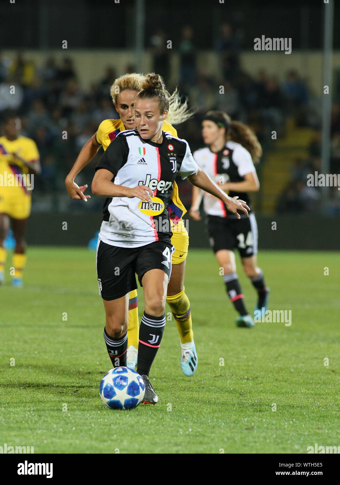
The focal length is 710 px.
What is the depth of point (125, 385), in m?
4.363
